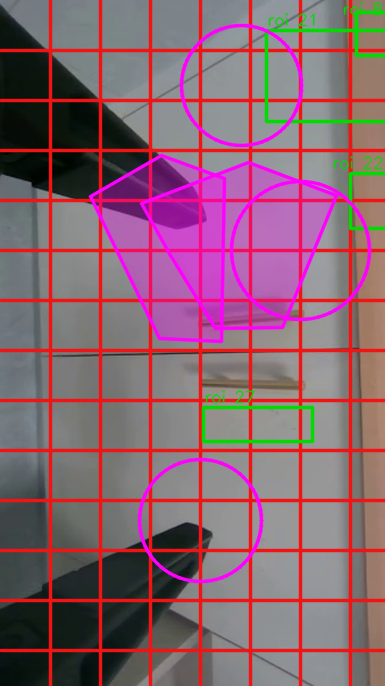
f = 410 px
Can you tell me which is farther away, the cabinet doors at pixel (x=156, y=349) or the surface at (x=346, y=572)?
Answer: The cabinet doors at pixel (x=156, y=349).
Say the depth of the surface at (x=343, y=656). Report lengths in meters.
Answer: 0.434 metres.
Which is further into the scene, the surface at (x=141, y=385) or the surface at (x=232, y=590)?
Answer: The surface at (x=141, y=385).
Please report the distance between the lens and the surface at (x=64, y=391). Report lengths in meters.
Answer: 0.759 metres.
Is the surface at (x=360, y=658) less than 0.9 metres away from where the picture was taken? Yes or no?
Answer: Yes.
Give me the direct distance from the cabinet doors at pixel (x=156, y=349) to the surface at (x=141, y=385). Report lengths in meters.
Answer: 0.067 metres.
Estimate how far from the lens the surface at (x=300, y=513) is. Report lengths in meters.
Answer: 0.462 metres.
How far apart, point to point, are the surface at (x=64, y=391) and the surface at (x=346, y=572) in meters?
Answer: 0.550 metres.
